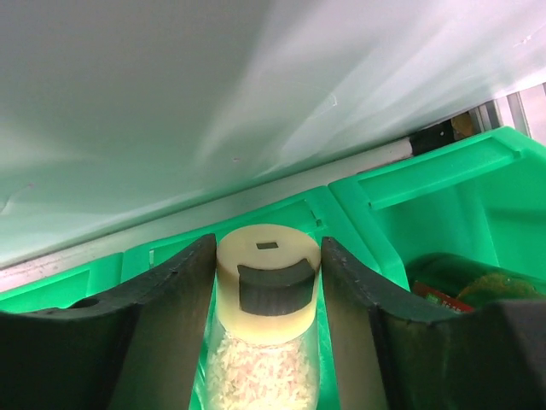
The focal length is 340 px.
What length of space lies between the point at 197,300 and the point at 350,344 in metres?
0.054

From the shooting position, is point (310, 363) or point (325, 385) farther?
point (325, 385)

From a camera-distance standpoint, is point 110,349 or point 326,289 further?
point 326,289

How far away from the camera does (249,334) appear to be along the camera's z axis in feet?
0.399

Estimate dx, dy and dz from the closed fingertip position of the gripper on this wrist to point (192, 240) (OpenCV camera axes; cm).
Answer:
(-4.2, 0.2, 3.2)

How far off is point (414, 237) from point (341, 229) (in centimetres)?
8.8

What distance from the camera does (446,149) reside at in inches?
7.81

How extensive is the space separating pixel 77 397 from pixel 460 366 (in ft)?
0.185

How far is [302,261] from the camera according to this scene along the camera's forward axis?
0.403 ft

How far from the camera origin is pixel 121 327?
6.0 cm

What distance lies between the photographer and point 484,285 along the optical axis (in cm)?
16.1

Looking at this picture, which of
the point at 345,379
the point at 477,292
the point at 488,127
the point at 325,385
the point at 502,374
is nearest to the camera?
the point at 502,374

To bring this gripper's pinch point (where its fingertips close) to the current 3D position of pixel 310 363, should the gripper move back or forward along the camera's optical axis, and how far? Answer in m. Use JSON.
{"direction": "back", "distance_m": 0.018}

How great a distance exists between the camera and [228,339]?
0.414 feet

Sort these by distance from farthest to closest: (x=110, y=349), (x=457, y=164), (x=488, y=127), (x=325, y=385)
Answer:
(x=488, y=127), (x=325, y=385), (x=457, y=164), (x=110, y=349)

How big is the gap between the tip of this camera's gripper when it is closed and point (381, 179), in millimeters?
83

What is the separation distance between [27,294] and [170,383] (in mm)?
135

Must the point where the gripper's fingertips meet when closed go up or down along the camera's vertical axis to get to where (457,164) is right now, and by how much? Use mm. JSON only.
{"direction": "up", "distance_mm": 41}

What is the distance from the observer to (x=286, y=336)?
0.404 ft

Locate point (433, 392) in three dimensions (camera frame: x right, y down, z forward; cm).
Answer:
(2.0, 2.4, 4.2)

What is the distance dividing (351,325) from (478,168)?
0.511 ft

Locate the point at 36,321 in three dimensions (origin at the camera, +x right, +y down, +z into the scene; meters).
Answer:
(-0.031, 0.015, 0.042)

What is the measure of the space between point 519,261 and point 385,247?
4.89 inches

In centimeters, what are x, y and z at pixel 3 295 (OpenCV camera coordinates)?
(-14.4, 4.8, 17.3)

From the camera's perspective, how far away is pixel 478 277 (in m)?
0.169

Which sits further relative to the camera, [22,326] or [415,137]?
[415,137]

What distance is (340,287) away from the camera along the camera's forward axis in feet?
0.309
